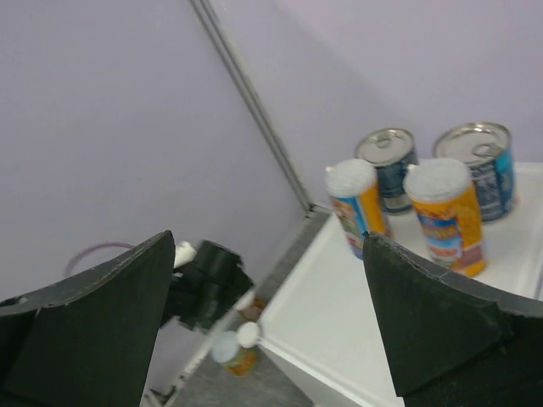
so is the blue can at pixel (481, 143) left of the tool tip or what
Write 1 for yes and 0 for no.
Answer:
0
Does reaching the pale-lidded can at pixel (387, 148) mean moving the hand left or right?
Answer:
Right
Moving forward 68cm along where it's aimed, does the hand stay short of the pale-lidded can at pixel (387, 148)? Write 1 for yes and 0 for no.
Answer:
0
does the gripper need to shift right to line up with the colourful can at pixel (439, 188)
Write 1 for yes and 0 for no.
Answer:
1
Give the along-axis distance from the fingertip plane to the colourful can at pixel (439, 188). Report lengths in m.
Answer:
0.145m
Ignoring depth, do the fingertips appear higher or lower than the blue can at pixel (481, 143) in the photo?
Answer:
Lower
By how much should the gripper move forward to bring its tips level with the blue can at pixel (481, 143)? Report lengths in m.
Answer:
0.231m
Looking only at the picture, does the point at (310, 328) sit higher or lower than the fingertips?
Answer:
Lower
